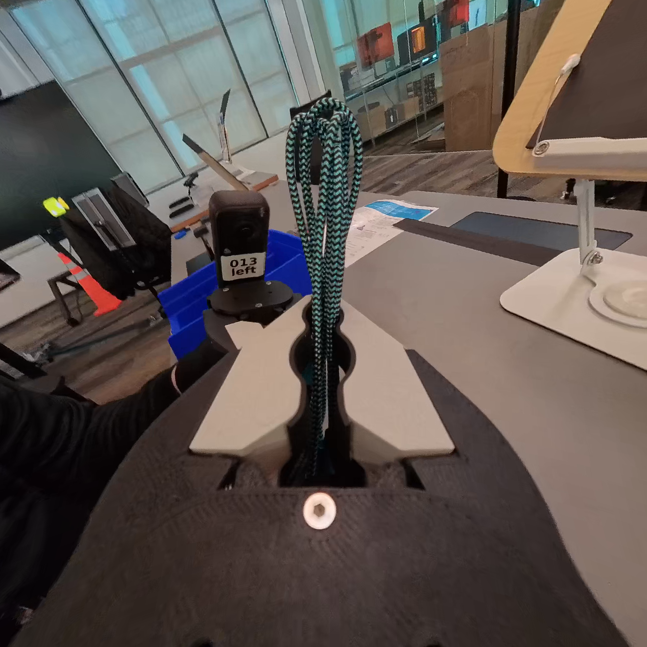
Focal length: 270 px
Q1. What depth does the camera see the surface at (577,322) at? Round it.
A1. ~30cm.

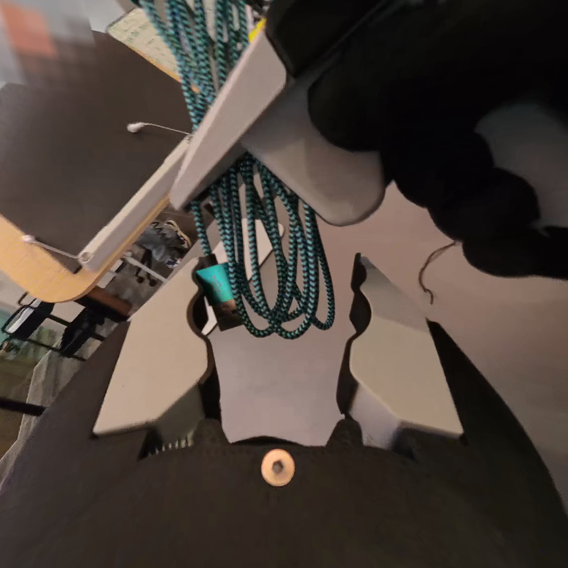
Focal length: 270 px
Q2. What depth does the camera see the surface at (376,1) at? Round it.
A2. ~6cm.

